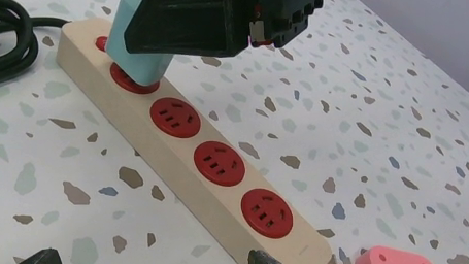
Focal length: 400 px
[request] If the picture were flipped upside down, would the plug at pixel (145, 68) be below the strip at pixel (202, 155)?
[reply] Yes
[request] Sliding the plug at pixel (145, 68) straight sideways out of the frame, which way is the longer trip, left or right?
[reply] Right
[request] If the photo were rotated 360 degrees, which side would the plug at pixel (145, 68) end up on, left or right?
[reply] Left
